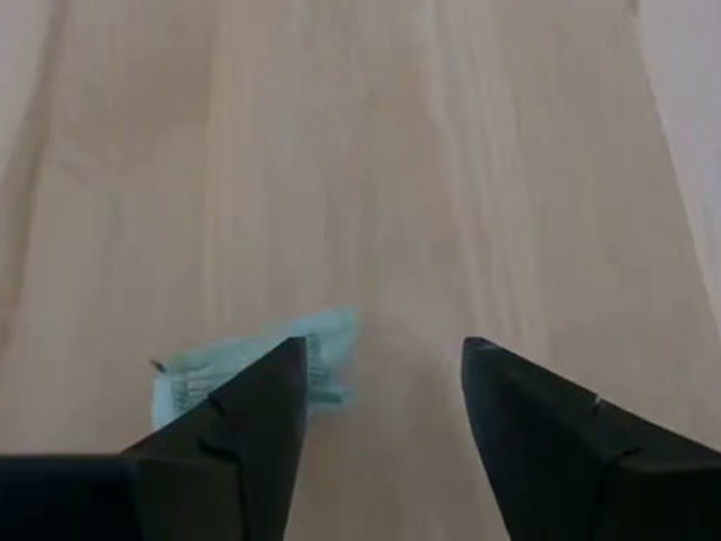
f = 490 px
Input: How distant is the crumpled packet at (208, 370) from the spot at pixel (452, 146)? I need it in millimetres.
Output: 95 mm.
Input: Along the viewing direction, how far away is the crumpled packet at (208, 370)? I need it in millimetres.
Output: 119 mm.
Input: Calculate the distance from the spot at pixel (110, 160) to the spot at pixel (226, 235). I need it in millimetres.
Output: 41 mm.
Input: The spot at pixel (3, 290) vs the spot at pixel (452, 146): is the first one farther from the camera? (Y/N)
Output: N.
